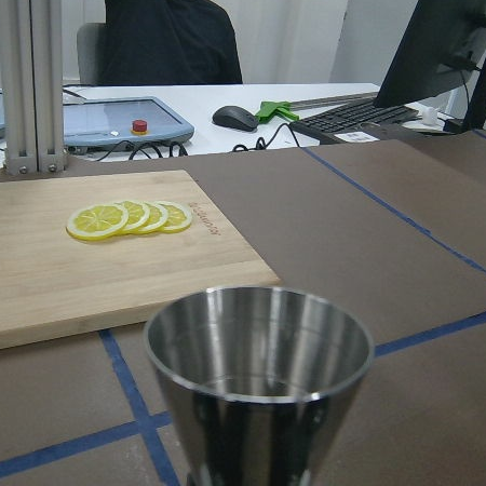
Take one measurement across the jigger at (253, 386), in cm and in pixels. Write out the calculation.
Real size ≈ 4.0 cm
Edge pixels: (160, 386), (356, 386)
Size in pixels = 356 - 160 = 196 px
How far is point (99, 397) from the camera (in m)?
0.33
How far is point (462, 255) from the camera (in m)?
0.55
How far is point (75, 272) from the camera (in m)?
0.42
